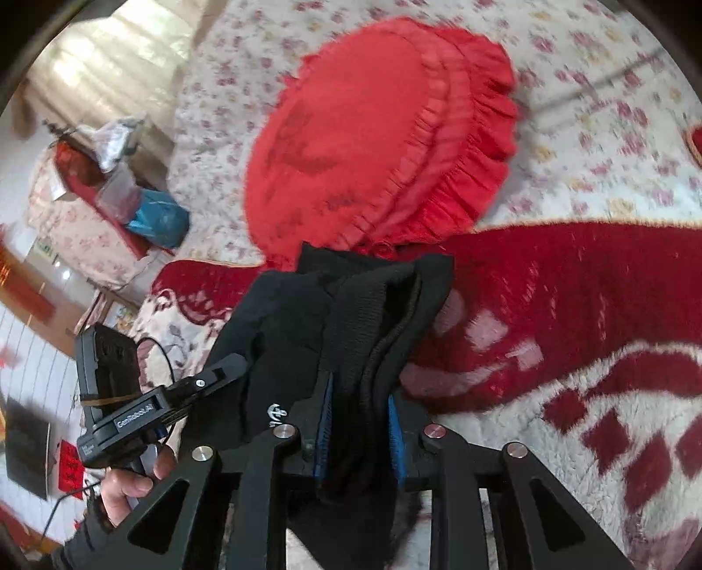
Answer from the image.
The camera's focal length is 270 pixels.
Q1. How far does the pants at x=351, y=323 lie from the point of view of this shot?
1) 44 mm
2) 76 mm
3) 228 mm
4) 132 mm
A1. 4

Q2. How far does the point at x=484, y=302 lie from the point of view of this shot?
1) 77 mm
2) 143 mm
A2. 2

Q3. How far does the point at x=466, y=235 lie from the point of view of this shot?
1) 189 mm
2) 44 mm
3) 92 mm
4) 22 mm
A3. 1

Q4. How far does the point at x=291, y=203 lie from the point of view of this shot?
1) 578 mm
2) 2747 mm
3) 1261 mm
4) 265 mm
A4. 4

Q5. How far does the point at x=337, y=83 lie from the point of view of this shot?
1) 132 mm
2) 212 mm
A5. 2

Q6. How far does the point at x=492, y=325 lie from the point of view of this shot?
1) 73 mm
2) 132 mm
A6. 2

